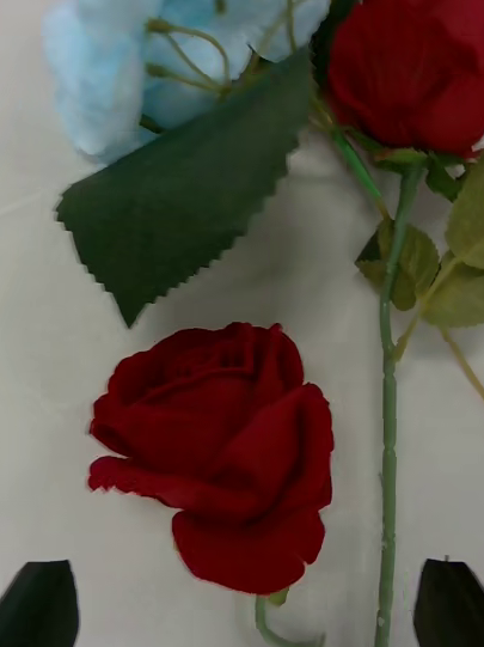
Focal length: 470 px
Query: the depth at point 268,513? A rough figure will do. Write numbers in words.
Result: fifteen centimetres
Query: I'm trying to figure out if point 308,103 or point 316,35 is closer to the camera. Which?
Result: point 308,103
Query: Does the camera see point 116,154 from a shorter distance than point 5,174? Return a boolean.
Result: true
